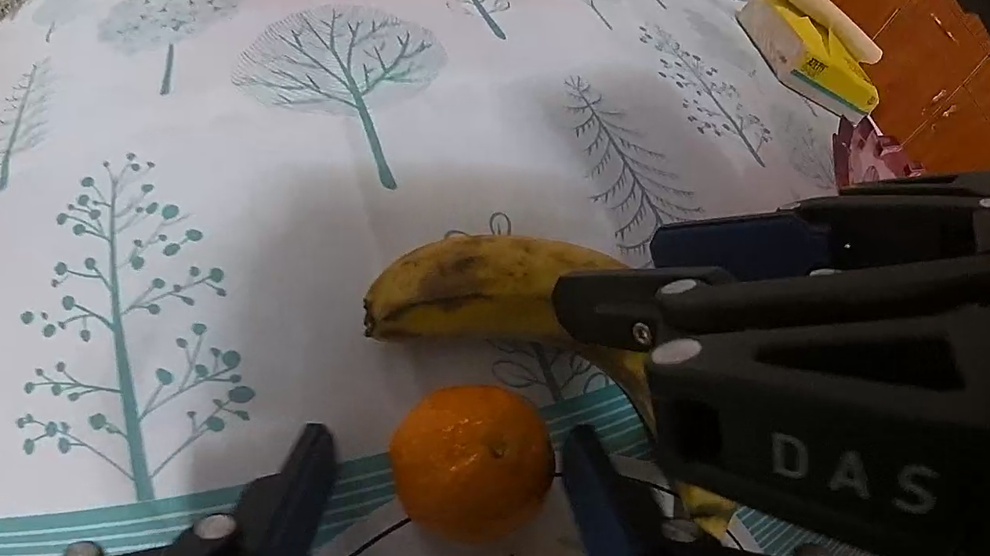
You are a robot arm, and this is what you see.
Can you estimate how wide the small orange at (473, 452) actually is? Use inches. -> 1.5 inches.
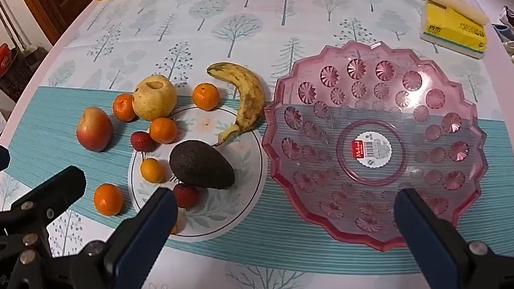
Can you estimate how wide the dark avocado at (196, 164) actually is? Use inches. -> 2.1 inches.
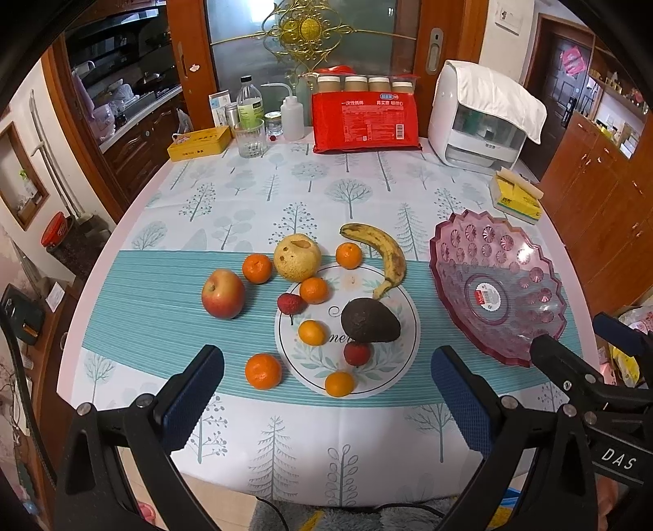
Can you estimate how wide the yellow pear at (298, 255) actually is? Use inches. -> 2.6 inches.
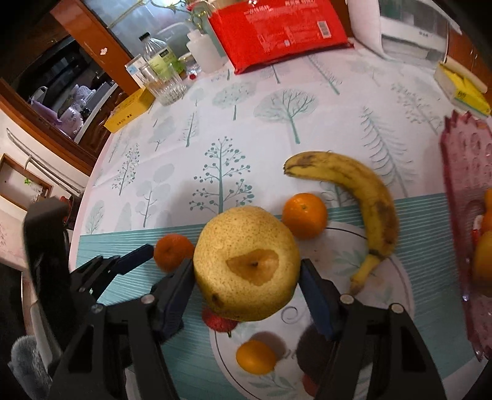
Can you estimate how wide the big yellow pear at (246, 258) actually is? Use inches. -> 2.4 inches.
